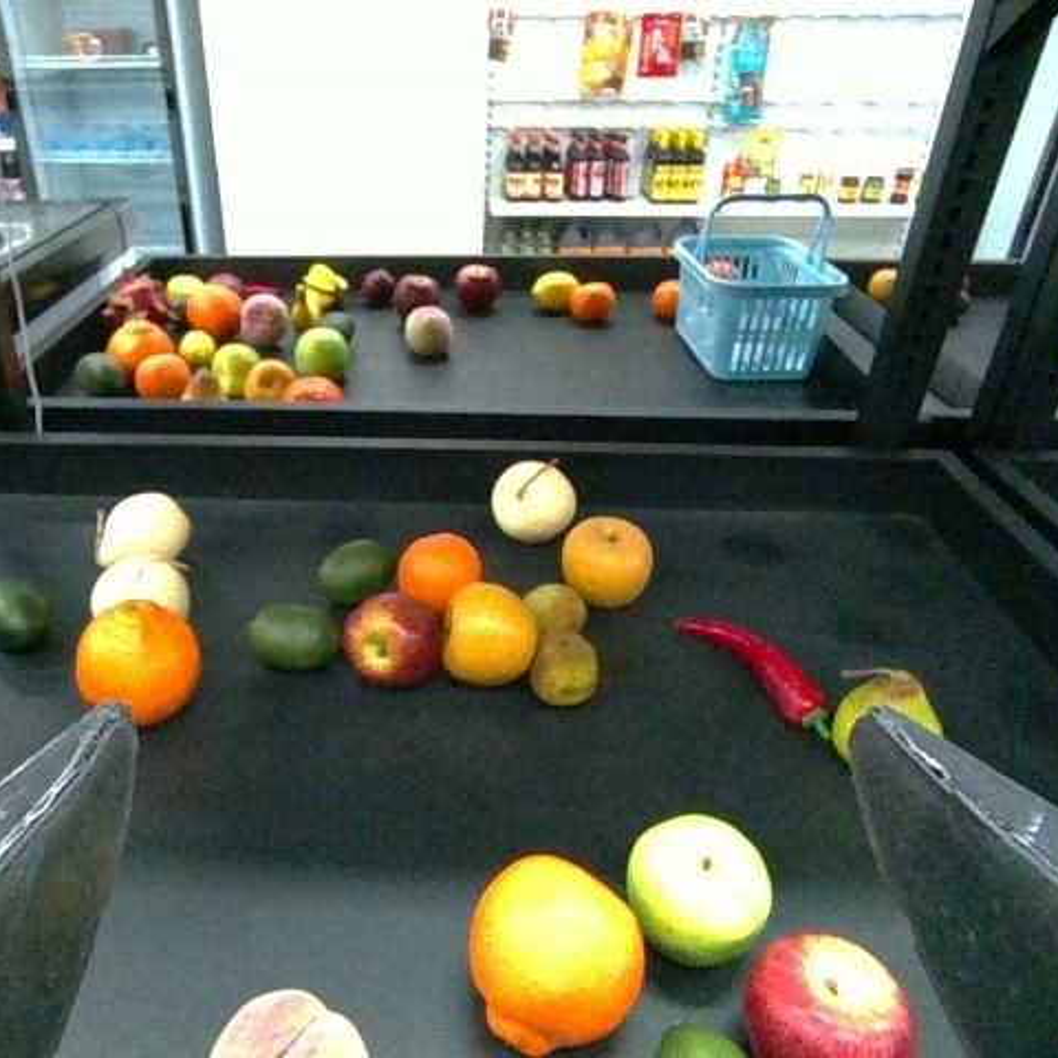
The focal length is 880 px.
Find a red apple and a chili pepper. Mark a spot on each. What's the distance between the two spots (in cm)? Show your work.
Red apple: at (818, 997), depth ≈ 44.4 cm
Chili pepper: at (799, 699), depth ≈ 69.5 cm
Difference in the image plane ≈ 14.5 cm
Depth difference = 69.5 - 44.4 = 25.1 cm
Total distance = √(difference in the image plane² + depth difference²) = √(14.5² + 25.1²) = 29.0 cm
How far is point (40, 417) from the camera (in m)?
1.064
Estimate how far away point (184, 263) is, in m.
1.753
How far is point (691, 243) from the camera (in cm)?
152.0
